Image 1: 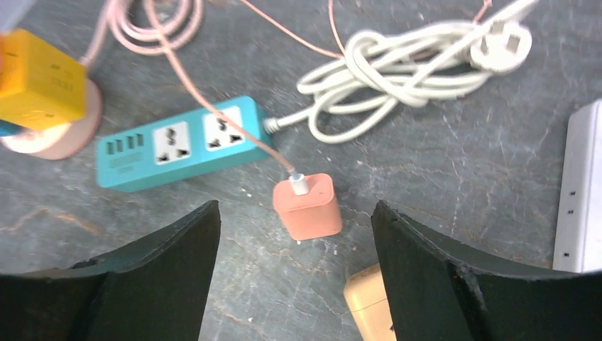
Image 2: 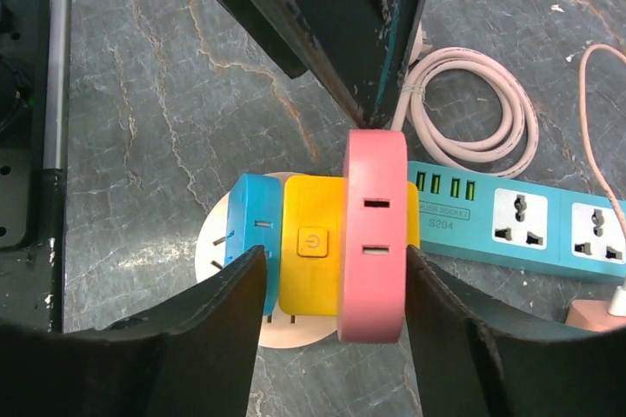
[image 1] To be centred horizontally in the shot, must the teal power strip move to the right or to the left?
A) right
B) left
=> A)
